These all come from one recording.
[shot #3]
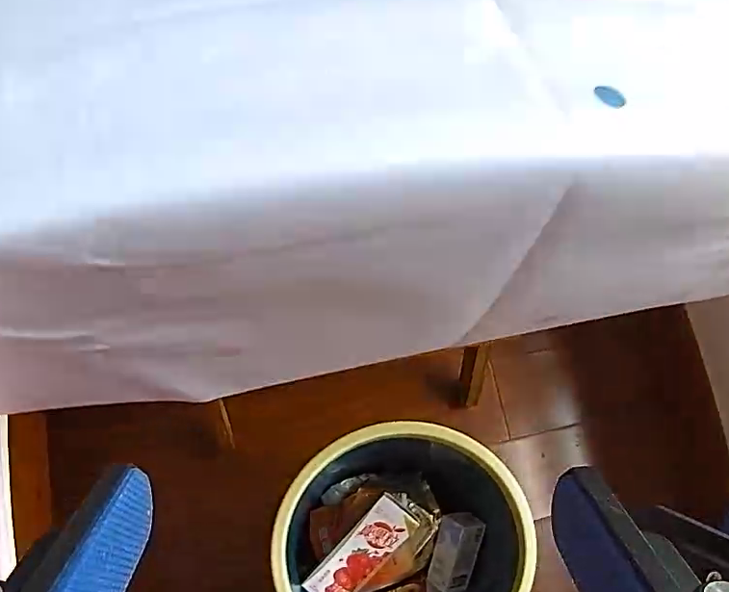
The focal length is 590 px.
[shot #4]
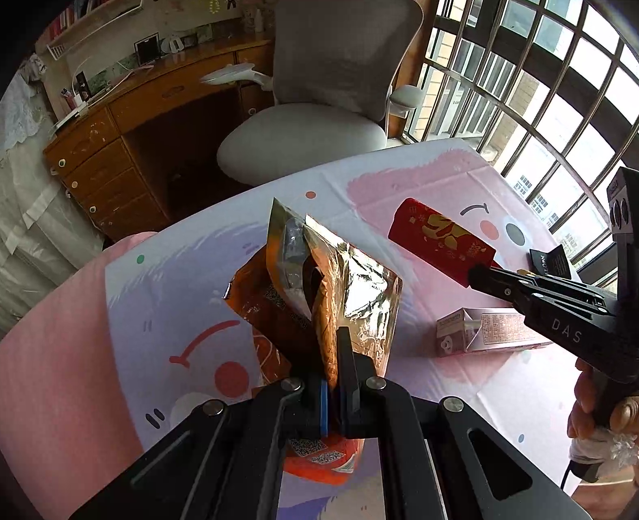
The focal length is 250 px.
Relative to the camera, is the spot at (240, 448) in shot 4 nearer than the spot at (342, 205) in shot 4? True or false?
true

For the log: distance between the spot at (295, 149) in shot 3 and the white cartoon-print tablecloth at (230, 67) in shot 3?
The distance of the spot at (295, 149) in shot 3 from the white cartoon-print tablecloth at (230, 67) in shot 3 is about 3.7 centimetres.

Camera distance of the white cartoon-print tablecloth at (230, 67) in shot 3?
The camera is separated from the white cartoon-print tablecloth at (230, 67) in shot 3 by 16.3 centimetres.

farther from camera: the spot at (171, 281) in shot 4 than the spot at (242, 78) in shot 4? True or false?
false

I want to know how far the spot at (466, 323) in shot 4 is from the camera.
The distance from the camera to the spot at (466, 323) in shot 4 is 17.8 centimetres.

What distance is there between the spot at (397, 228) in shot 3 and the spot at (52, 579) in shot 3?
The distance of the spot at (397, 228) in shot 3 from the spot at (52, 579) in shot 3 is about 13.9 centimetres.

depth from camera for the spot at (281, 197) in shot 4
In camera coordinates, the spot at (281, 197) in shot 4 has a depth of 30.7 centimetres.

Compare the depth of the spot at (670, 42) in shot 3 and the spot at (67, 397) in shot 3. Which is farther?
Between the spot at (670, 42) in shot 3 and the spot at (67, 397) in shot 3, the greater distance from the camera belongs to the spot at (67, 397) in shot 3.

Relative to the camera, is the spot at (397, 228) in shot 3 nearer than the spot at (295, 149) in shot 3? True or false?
false

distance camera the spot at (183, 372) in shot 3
The spot at (183, 372) in shot 3 lies at roughly 25.3 centimetres from the camera.

